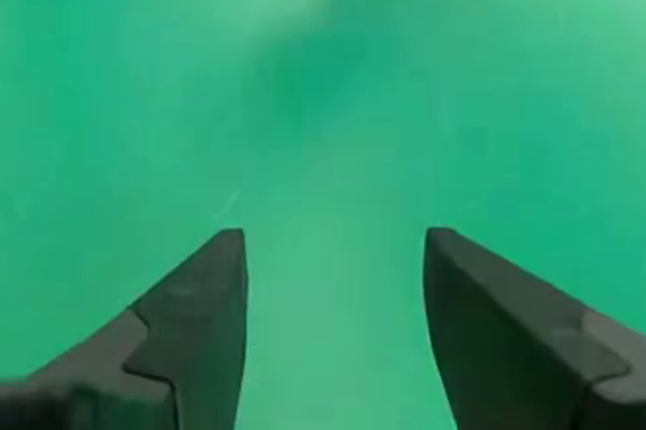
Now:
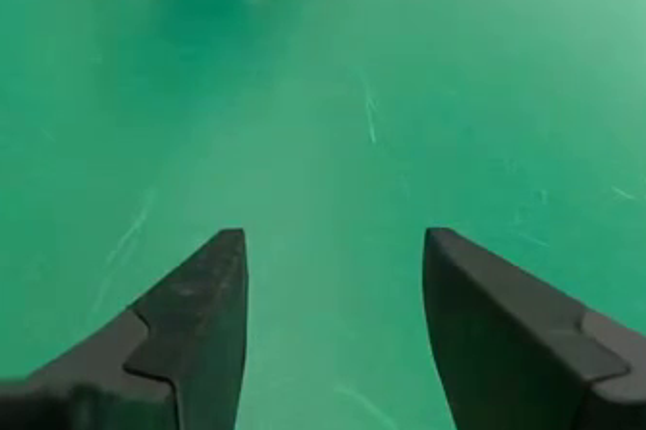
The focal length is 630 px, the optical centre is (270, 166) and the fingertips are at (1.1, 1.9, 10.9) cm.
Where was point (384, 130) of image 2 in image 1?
[451, 133]
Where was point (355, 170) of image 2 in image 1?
[418, 171]
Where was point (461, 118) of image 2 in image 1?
[529, 122]
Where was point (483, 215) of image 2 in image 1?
[537, 215]
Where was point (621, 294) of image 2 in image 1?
out of view
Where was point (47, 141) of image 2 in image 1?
[144, 137]
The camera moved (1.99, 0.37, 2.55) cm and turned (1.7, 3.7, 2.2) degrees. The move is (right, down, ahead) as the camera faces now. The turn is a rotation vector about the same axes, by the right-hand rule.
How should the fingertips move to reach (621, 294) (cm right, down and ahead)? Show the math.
Match in image 1: out of view, so can't triangulate
Estimated depth ≈ 29.0 cm
Right of the camera ≈ 16.4 cm
Down from the camera ≈ 5.9 cm
From the fingertips = (right, down, depth) - fingertips = (16.4, 5.9, 29.0) - (1.1, 1.9, 10.9) = (15.3, 4.0, 18.1) cm
Would closing now pinch that exact spot? no
